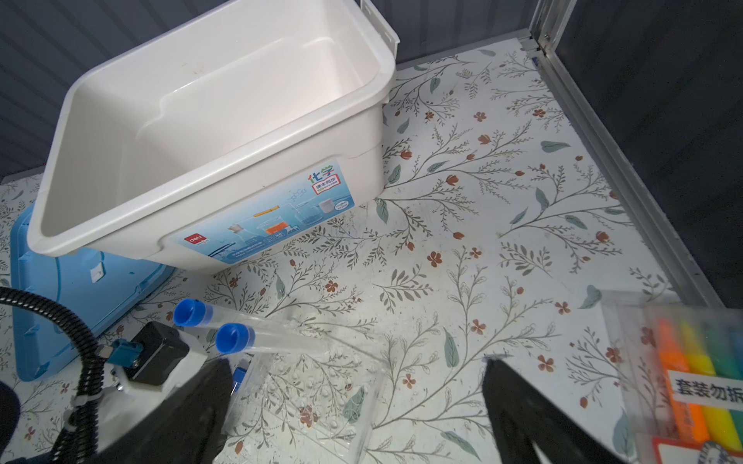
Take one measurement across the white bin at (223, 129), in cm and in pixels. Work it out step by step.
Real span ≈ 34.3 cm
Edge pixels: (61, 112), (381, 146)
Span in pixels = √((381 − 61)² + (146 − 112)²) = 322 px
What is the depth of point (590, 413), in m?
0.223
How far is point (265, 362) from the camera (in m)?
0.299
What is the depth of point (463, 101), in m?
0.389
